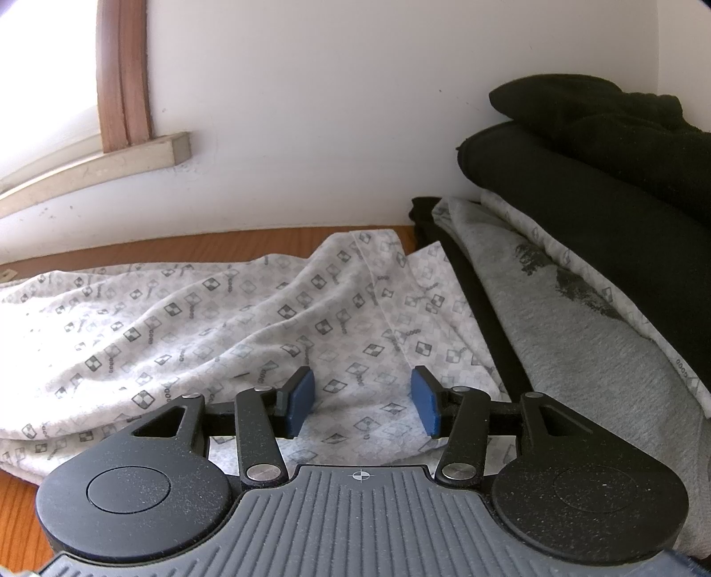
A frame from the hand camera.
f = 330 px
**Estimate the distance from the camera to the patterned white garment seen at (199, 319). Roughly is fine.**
20 cm

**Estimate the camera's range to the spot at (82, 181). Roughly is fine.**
25 cm

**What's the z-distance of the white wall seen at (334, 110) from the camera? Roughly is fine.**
27 cm

